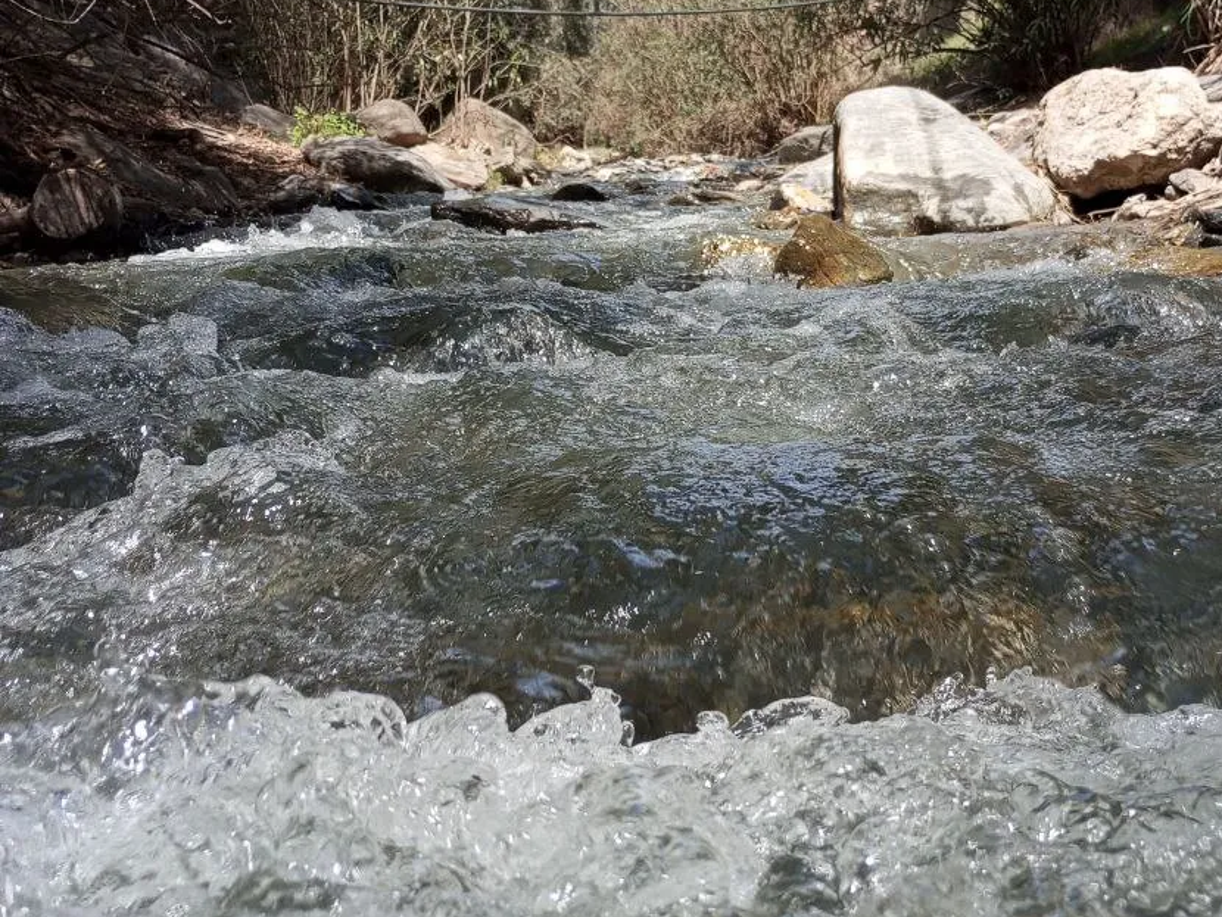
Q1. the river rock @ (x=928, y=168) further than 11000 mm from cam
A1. No

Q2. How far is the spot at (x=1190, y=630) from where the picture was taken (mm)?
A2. It's roughly 1934 mm from the lens.

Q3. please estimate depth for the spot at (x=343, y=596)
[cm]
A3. The spot at (x=343, y=596) sits about 203.5 cm away.

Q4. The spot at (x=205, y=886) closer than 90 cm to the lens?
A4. No

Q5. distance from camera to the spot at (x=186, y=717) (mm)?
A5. That's 1842 mm.

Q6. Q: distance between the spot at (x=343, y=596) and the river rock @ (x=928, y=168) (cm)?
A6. Just about 325.4 cm.

